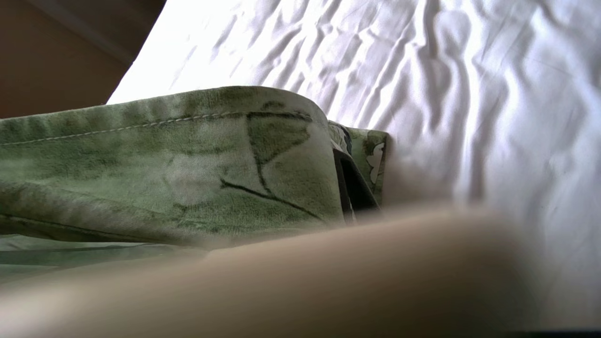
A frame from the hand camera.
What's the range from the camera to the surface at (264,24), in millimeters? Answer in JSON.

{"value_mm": 496}

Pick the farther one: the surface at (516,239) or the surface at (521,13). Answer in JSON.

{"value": "surface at (521,13)"}

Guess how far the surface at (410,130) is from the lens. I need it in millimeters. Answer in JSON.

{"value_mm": 334}

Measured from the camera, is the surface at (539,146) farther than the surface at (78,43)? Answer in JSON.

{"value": false}

